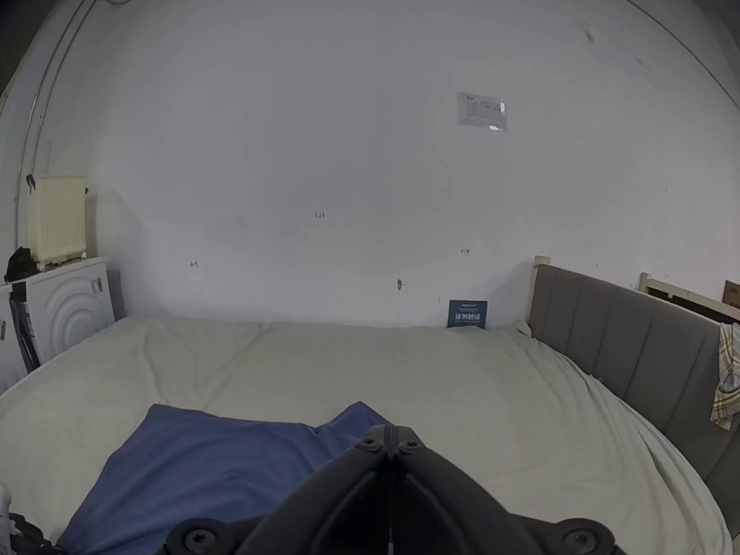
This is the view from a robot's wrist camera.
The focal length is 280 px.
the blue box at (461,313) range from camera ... 120.0 cm.
